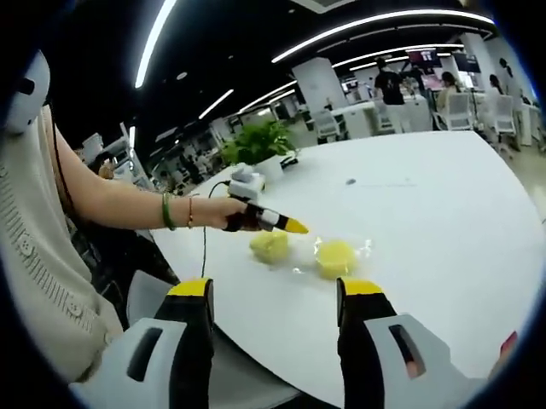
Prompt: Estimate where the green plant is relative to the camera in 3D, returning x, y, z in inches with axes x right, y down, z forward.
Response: (-2.9, -10.9, 32.1)

